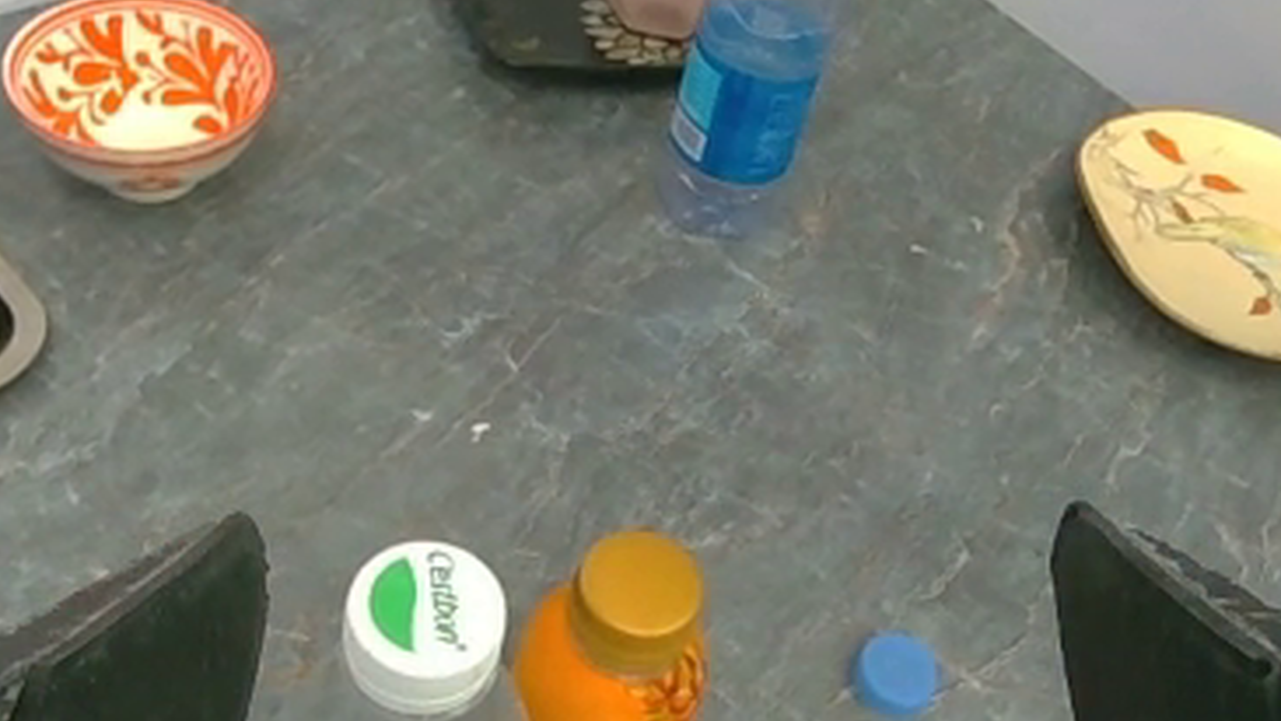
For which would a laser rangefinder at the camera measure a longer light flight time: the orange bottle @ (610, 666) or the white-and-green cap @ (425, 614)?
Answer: The orange bottle.
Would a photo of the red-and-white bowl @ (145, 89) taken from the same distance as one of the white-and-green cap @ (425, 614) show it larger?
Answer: Yes.
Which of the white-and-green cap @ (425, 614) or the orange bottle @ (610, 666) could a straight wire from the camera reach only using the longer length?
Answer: The orange bottle.
